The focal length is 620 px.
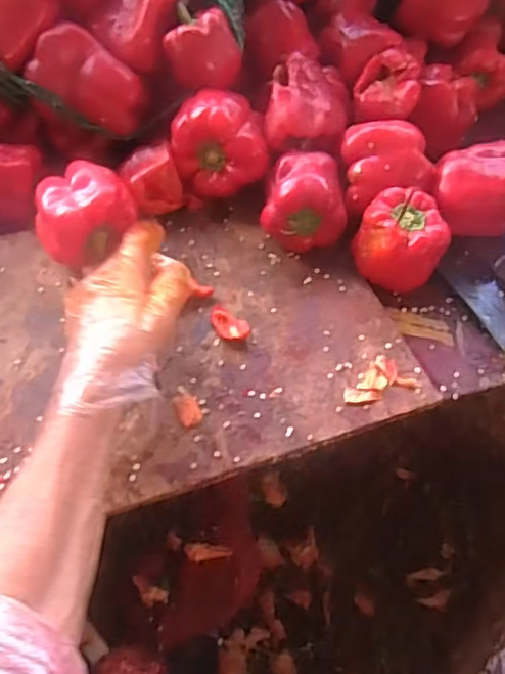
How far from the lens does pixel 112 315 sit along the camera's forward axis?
44.6 centimetres

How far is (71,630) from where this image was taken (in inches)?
12.67

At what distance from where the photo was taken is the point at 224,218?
60.8 cm

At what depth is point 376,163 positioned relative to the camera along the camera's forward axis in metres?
0.566

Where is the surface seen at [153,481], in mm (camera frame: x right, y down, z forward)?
(-73, 105, 460)

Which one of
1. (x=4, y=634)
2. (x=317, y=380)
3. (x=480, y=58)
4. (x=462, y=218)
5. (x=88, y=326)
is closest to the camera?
(x=4, y=634)

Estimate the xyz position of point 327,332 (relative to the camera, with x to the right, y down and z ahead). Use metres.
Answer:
(0.065, -0.004, 0.539)

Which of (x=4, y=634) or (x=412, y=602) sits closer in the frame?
(x=4, y=634)

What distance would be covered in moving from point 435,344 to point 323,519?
1.170 feet

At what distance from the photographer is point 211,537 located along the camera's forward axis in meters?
0.561

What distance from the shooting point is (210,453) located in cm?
47.5

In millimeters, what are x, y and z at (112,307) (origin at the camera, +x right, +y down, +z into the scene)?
(-103, -22, 451)

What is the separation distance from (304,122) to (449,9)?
0.879 ft

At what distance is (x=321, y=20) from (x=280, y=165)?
23.3 cm

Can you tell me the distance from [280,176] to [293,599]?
495 millimetres

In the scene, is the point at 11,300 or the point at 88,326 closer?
the point at 88,326

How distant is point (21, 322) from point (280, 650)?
471 millimetres

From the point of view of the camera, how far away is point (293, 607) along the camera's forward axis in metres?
0.752

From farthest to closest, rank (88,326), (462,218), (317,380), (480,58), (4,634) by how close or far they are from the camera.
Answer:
(480,58) > (462,218) > (317,380) > (88,326) > (4,634)

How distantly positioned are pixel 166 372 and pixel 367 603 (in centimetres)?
43.3

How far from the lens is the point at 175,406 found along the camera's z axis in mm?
494

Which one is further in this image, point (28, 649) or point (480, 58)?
point (480, 58)

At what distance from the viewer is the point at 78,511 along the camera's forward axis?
363 millimetres
